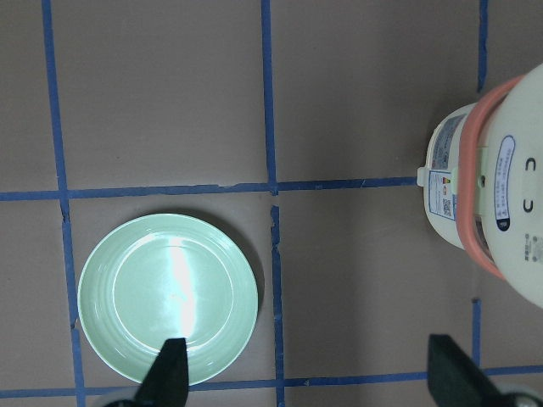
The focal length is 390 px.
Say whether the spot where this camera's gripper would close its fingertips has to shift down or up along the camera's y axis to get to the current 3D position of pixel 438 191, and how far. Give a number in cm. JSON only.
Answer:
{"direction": "up", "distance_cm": 7.0}

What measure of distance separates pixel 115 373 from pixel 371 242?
35.2cm

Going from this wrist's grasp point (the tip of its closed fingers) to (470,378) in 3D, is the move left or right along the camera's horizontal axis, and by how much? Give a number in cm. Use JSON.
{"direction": "right", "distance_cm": 4.6}

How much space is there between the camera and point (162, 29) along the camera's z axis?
444mm

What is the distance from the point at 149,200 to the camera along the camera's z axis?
0.463m

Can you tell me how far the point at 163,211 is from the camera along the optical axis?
46.5cm

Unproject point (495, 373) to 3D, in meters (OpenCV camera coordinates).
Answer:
(0.280, 0.217, 0.496)

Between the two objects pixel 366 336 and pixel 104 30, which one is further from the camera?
pixel 366 336

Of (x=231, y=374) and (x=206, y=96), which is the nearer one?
(x=206, y=96)

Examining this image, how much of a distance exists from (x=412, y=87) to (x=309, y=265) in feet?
0.796

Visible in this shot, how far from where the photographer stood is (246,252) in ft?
1.549

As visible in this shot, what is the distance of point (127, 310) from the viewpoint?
0.471 metres

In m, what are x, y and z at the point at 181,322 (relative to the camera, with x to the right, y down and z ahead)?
(-0.114, 0.145, 0.475)

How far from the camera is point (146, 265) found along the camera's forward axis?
46.7 centimetres

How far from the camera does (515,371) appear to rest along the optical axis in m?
0.496

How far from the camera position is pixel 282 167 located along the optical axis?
46.3 centimetres

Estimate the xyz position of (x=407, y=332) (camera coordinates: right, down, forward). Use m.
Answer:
(0.164, 0.162, 0.487)

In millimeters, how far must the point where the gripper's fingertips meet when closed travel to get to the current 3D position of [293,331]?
338

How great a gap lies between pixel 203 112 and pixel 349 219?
0.699 feet

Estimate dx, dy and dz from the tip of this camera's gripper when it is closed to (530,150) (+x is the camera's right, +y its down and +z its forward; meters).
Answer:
(0.173, -0.096, 0.122)

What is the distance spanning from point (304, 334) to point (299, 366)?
42 millimetres

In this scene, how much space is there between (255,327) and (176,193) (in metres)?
0.189

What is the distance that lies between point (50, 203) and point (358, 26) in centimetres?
41.3

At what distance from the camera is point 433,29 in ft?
1.480

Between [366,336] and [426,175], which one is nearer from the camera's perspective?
[426,175]
